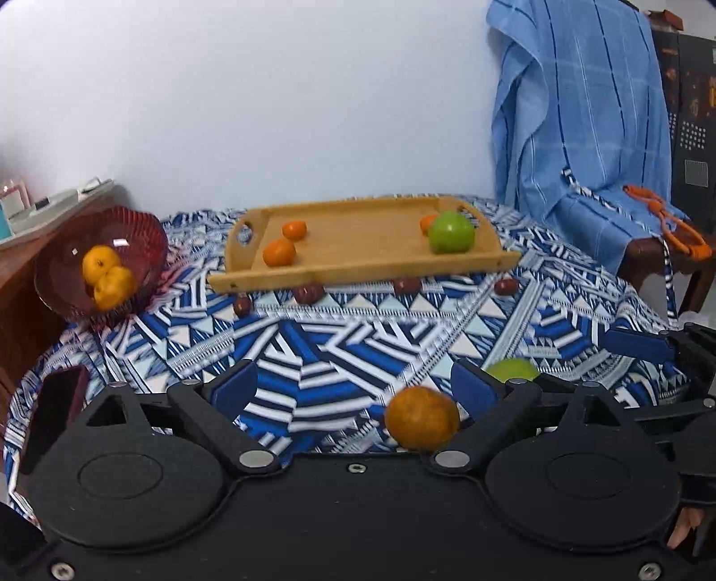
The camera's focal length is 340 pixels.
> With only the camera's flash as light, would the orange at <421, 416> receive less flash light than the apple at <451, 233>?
no
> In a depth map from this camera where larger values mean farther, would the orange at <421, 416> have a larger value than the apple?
no
